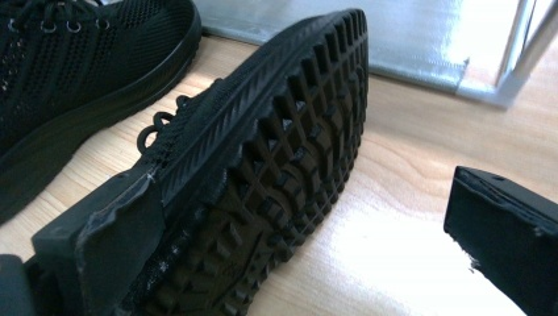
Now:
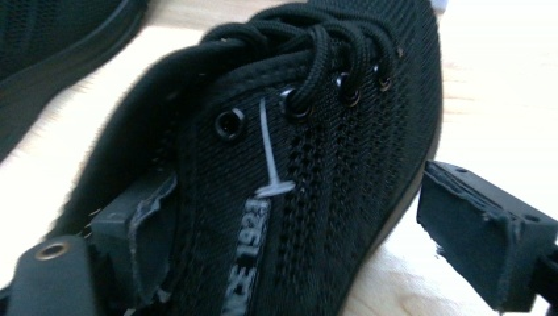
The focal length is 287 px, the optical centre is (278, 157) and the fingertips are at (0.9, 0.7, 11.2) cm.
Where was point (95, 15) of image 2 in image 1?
[147, 61]
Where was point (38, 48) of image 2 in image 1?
[86, 91]
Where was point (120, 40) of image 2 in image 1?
[165, 86]
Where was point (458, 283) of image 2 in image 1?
out of view
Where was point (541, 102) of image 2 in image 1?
out of view
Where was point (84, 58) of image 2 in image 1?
[128, 102]
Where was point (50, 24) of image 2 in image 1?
[103, 69]
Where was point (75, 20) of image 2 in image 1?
[129, 64]
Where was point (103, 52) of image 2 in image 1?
[146, 97]
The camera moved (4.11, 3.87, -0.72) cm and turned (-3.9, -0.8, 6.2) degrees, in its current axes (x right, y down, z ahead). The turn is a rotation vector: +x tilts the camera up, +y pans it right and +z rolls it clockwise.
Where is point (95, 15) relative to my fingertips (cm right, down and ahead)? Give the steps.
In image 1: (147, 61)
Lens distortion: small
With the camera's turn undone = (147, 61) rotated by (3.9, 0.8, -6.2) degrees = (138, 54)
Shift in x = 138 - 95 = 43 px
Pixels from centre = 138 - 278 = -140 px
Depth = (focal length * move right - pixels from centre * move ahead) / shift = (287 * 4.11 - (-140) * (-0.72)) / 43 = (1179.57 - 100.8) / 43 = 1078.77 / 43 = 25.1 cm
Right of the camera: about -16.2 cm
Down from the camera: about -12.6 cm
From the fingertips = (right, down, depth) - fingertips = (-16.2, -12.6, 25.1) - (0.9, 0.7, 11.2) = (-17.1, -13.3, 13.9) cm
Between the fingers? no
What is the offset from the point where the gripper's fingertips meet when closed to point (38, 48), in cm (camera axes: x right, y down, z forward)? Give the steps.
In image 1: (86, 91)
Lens distortion: small
With the camera's turn undone = (86, 91) rotated by (3.9, 0.8, -6.2) degrees = (82, 92)
Shift in x = 82 - 38 = 44 px
Pixels from centre = 82 - 278 = -196 px
Depth = (focal length * move right - pixels from centre * move ahead) / shift = (287 * 4.11 - (-196) * (-0.72)) / 44 = (1179.57 - 141.12) / 44 = 1038.45 / 44 = 23.6 cm
Right of the camera: about -19.9 cm
Down from the camera: about -9.1 cm
From the fingertips = (right, down, depth) - fingertips = (-19.9, -9.1, 23.6) - (0.9, 0.7, 11.2) = (-20.8, -9.8, 12.4) cm
Between the fingers? no
